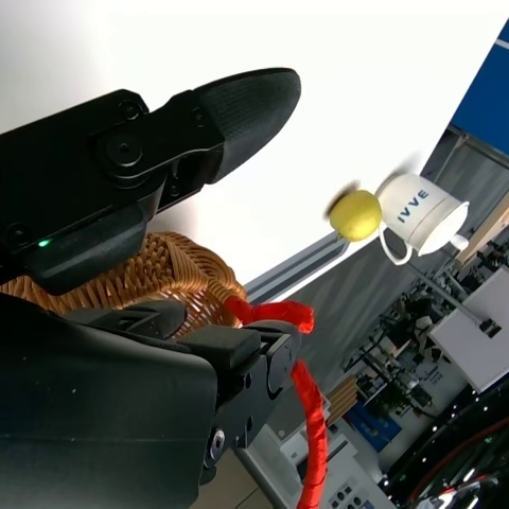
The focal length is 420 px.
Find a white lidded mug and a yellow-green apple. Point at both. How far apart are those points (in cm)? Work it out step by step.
White lidded mug: pixel (418, 217), depth ≈ 55.5 cm
Yellow-green apple: pixel (356, 213), depth ≈ 51.4 cm
Offset across the image ≈ 9.6 cm
Depth offset = 55.5 - 51.4 = 4.1 cm
Total distance = √(offset across the image² + depth offset²) = √(9.6² + 4.1²) = 10.4 cm
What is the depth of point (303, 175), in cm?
42.9
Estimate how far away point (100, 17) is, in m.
0.203
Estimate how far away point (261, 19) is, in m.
0.259
